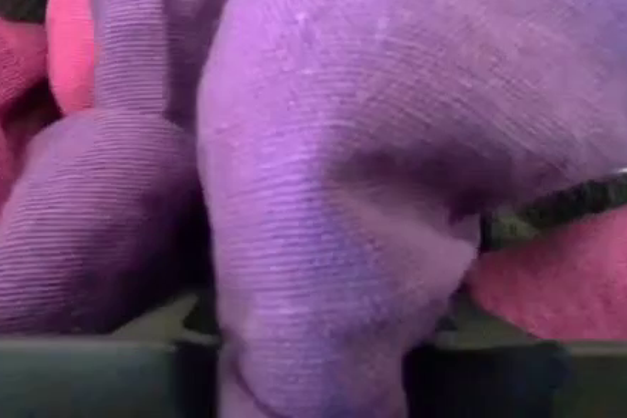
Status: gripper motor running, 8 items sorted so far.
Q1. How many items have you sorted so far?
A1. 8 items

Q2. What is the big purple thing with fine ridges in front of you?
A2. It's a piece of soft, ribbed knit fabric, possibly a sock.

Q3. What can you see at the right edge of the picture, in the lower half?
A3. There is a piece of pink fabric there.

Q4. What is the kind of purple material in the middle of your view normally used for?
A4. Making clothing

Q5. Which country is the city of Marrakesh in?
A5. Marrakesh is in Morocco.

